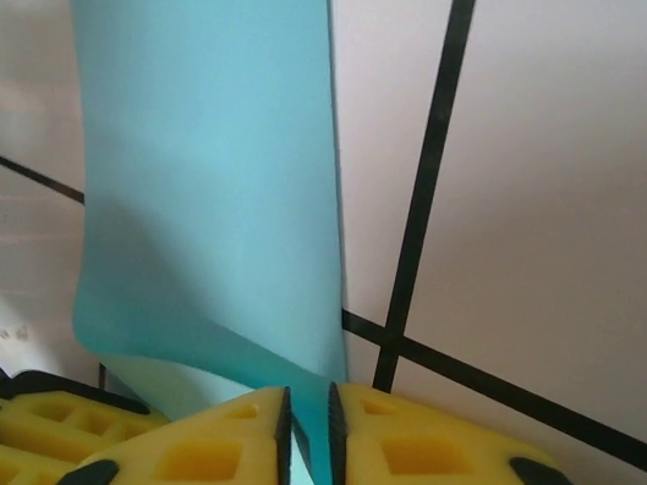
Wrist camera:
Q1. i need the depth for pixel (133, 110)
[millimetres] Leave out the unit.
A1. 132

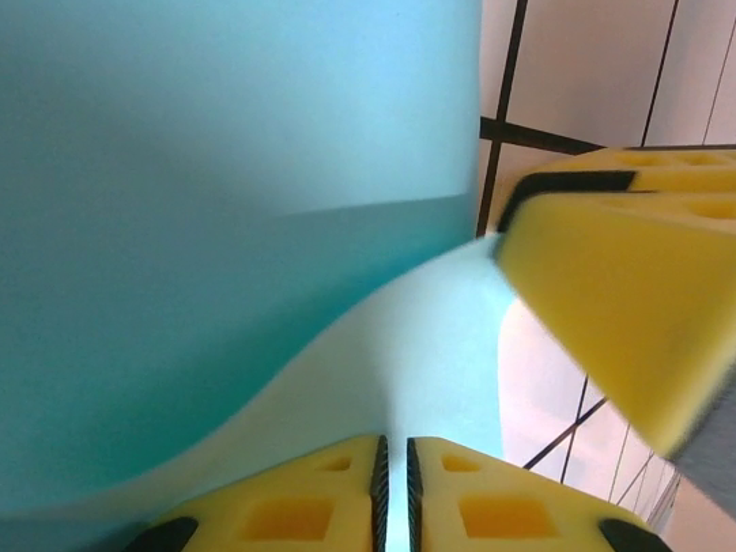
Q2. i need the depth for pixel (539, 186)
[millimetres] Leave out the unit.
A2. 100

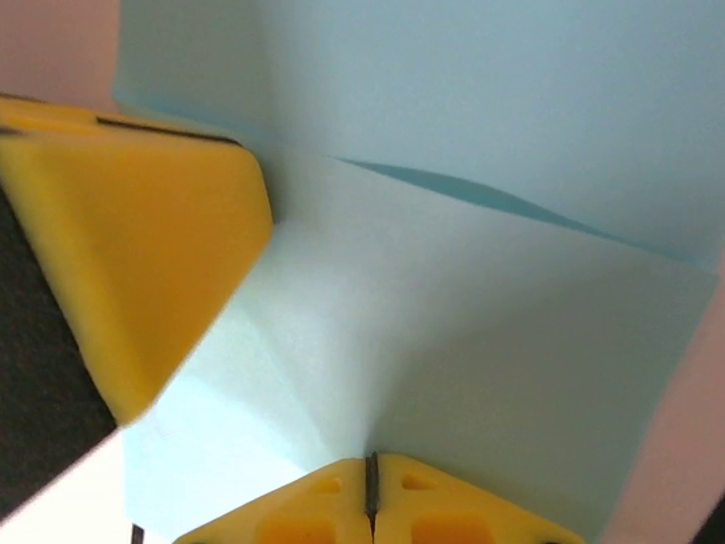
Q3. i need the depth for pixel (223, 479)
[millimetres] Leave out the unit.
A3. 110

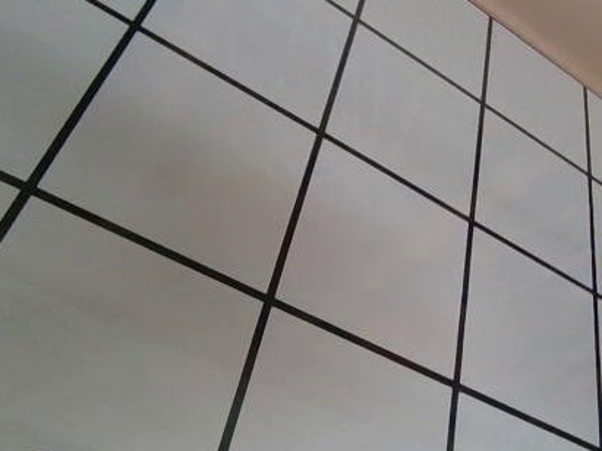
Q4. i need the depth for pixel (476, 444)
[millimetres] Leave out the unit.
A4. 253

